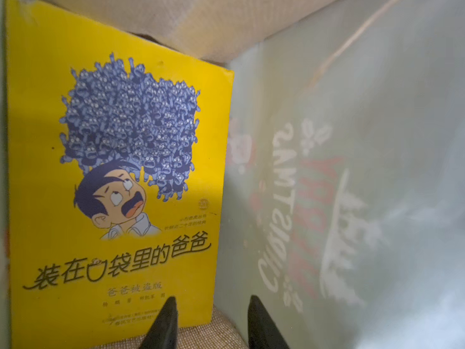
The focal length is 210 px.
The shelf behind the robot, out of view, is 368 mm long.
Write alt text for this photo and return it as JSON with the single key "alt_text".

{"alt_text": "A yellow Chinese book with a cartoon cover beside a pale translucent sheet with mirrored lettering, with dark gripper tips at the bottom."}

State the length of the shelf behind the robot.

The shelf behind the robot is 368 mm long.

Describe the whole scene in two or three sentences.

A bright yellow book with Chinese text and a cartoon of a startled child below a mass of small blue figures lies on the left. To its right is a pale, translucent sheet or bag with faded, mirrored red and white lettering, and a light brown surface shows along the top. Two dark gripper tips poke in at the bottom edge.

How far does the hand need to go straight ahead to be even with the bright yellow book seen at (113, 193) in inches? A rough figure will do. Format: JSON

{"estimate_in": 3}

